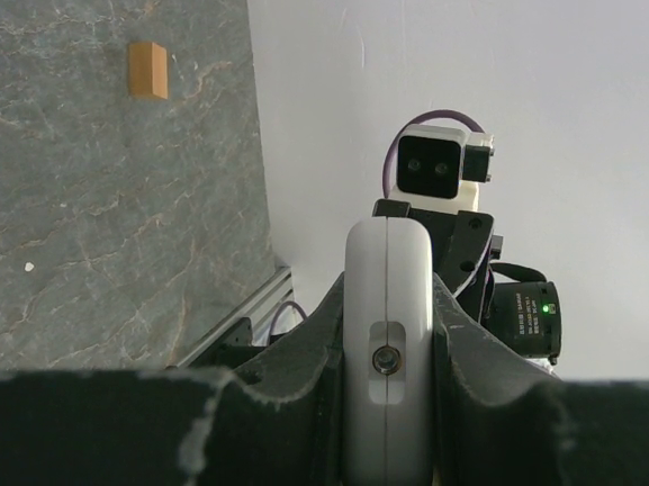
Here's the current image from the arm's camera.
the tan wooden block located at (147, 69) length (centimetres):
5.6
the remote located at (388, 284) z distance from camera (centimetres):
9.7
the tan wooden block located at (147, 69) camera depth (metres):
0.458
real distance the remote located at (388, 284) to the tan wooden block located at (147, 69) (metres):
0.457
